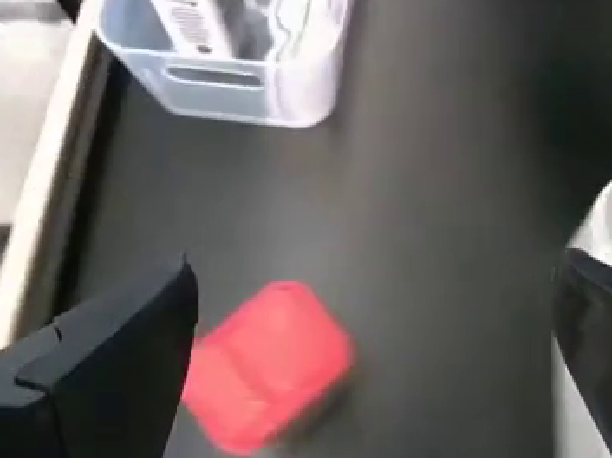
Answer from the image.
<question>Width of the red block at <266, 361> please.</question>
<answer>Maybe 7.9 cm.</answer>
